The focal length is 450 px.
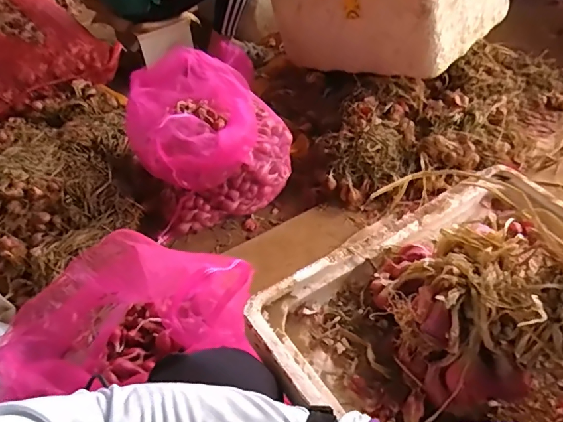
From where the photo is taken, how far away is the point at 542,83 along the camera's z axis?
1.406 meters

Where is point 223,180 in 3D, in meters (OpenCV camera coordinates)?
(-0.131, -0.069, 1.026)

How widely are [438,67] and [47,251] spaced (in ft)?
3.500

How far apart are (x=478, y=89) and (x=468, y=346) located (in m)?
1.083

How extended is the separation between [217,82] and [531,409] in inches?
34.79

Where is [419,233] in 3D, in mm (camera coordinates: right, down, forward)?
(166, 28, 556)

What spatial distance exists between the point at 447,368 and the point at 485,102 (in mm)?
1045

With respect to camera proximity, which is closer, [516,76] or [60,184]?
[60,184]

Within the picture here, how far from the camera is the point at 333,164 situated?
3.675ft

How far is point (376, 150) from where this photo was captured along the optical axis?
1.114 m

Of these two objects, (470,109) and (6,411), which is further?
(470,109)

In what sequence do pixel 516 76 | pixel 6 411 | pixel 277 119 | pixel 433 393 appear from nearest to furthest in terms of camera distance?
pixel 6 411 → pixel 433 393 → pixel 277 119 → pixel 516 76

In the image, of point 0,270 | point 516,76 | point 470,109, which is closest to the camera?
point 0,270

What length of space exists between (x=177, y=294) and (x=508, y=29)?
5.444ft

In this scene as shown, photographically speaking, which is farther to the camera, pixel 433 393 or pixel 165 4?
pixel 165 4

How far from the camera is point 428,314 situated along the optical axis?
39.7 centimetres

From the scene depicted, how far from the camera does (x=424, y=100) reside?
1.309m

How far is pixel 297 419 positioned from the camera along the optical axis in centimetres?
30.6

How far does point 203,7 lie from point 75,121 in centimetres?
91.6

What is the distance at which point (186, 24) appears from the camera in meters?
1.517

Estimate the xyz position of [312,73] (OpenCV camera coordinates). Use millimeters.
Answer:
(100, -446, 1517)

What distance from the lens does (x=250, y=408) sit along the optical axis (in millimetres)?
307

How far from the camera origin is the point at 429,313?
0.396m
